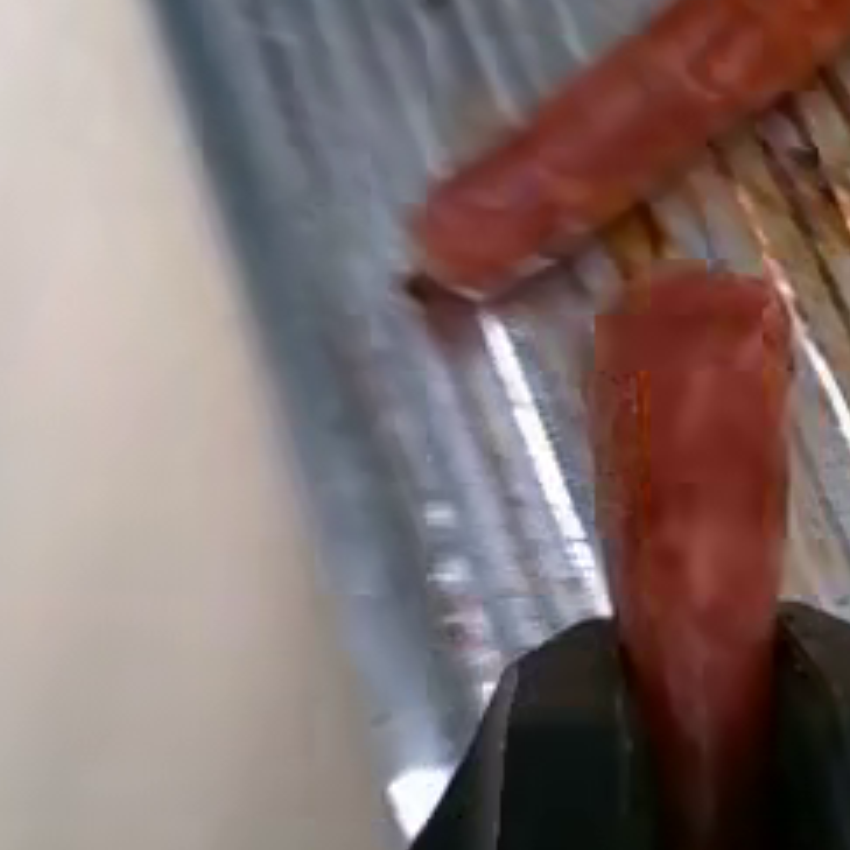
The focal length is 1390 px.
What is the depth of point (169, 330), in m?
0.195
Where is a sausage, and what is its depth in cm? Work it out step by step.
Location: (757, 29)
Endpoints: (644, 29), (720, 134)
Size in pixels = sqrt((720 - 644)**2 + (134 - 29)**2) = 130 px
True size ~ 1.7 cm
Depth = focal length * true size / size in pixels = 1390 * 1.7 / 130 = 18.2 cm
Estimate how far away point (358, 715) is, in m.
0.177
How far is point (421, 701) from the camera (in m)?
0.167
